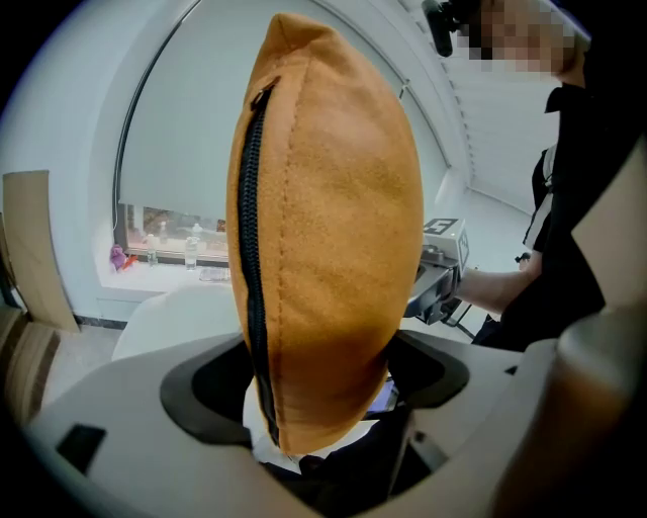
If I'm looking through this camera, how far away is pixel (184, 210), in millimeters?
The camera is 714 mm from pixel (184, 210).
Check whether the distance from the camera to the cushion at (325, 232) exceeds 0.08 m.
No
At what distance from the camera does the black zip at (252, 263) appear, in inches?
Around 2.0 in.
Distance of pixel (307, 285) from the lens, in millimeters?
Estimated at 54 mm.
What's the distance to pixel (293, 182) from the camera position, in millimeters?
Depth: 46 mm.
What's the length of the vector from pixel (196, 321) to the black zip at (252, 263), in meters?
That's roughly 0.861 m.
